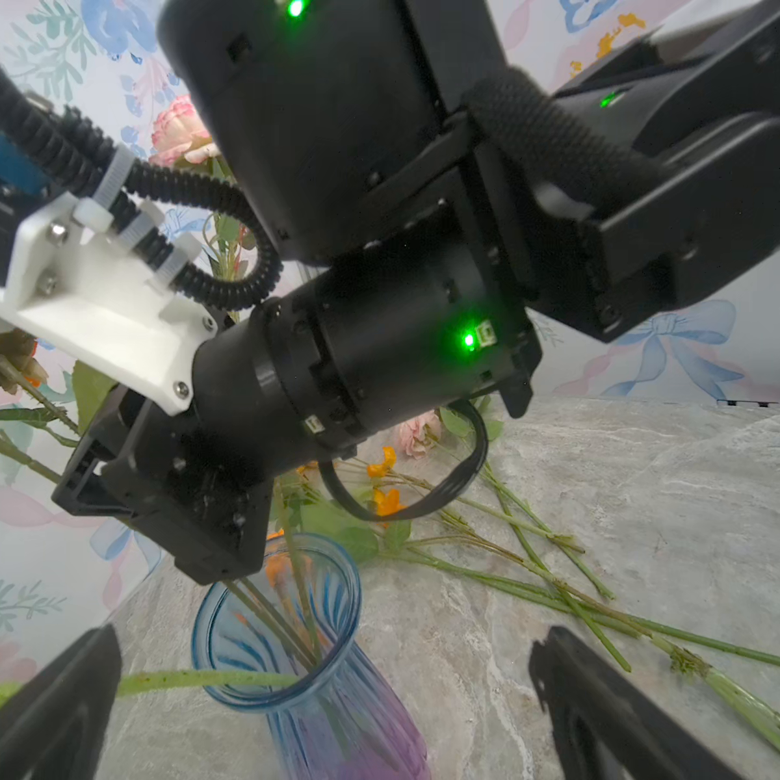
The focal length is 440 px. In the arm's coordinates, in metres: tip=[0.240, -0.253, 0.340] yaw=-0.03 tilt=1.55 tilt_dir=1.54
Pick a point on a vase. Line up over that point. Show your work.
Vase: at (343, 729)
Going straight down, the gripper lands: below the picture
Error right in the picture ~ -0.050 m
Error up in the picture ~ 0.087 m
Picture right, in the arm's axes = (cos(yaw), sin(yaw)) = (cos(-0.03), sin(-0.03)) = (1.000, -0.030)
Picture up, in the arm's axes = (-sin(yaw), cos(yaw)) = (0.030, 1.000)
Move = error right * picture right + error up * picture up = -0.050 * (1.000, -0.030) + 0.087 * (0.030, 1.000) = (-0.047, 0.088) m
Goal = tip + move = (0.240, -0.253) + (-0.047, 0.088) = (0.193, -0.165) m
Distance to move = sqrt((-0.047)**2 + 0.088**2) = 0.100 m
Lined up before the move (within 0.02 m)? 0.100 >= 0.02, so no
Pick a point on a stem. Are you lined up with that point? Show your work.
Stem: at (0, 361)
Going straight down, the gripper lands: below the picture
Error right in the picture ~ -0.186 m
Error up in the picture ~ 0.185 m
Picture right, in the arm's axes = (cos(yaw), sin(yaw)) = (cos(-0.03), sin(-0.03)) = (1.000, -0.030)
Picture up, in the arm's axes = (-sin(yaw), cos(yaw)) = (0.030, 1.000)
Move = error right * picture right + error up * picture up = -0.186 * (1.000, -0.030) + 0.185 * (0.030, 1.000) = (-0.180, 0.191) m
Goal = tip + move = (0.240, -0.253) + (-0.180, 0.191) = (0.060, -0.062) m
Distance to move = sqrt((-0.180)**2 + 0.191**2) = 0.262 m
Lined up (within 0.02 m)? 0.262 >= 0.02, so no
